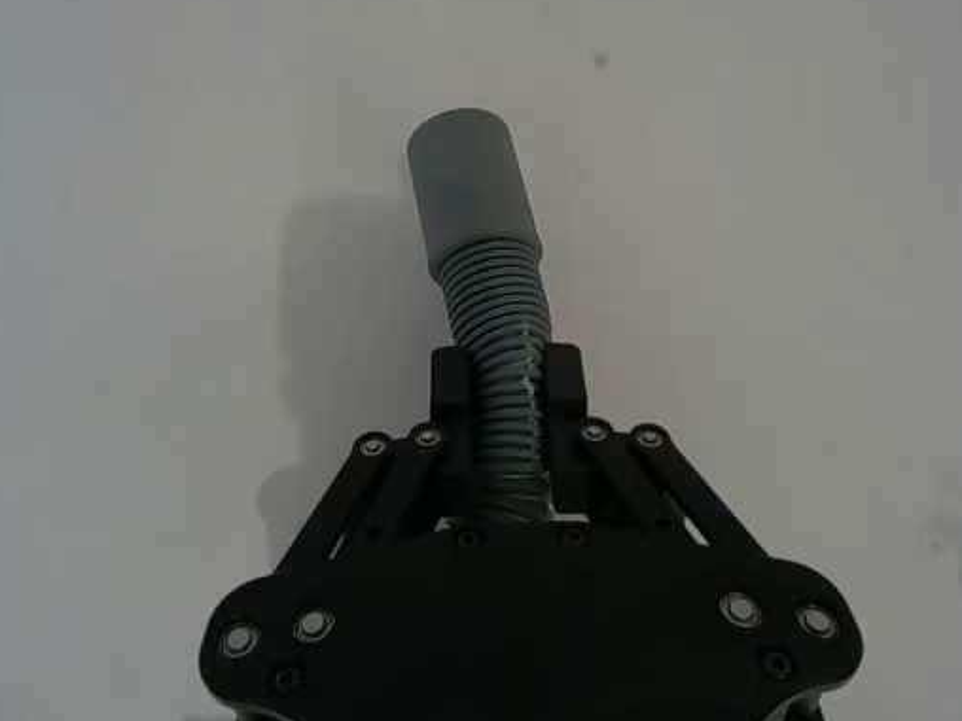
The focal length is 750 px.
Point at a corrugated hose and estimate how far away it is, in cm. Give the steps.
Position in the image: (510, 316)
Opposite edges: (449, 324), (548, 307)
Apparent size = sqrt((548 - 449)^2 + (324 - 307)^2) = 100 px
True size ≈ 2.4 cm
Distance = focal length * true size / apparent size = 750 * 2.4 / 100 = 18.0 cm
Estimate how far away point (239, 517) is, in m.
0.171
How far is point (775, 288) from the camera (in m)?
0.201
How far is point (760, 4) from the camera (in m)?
0.245
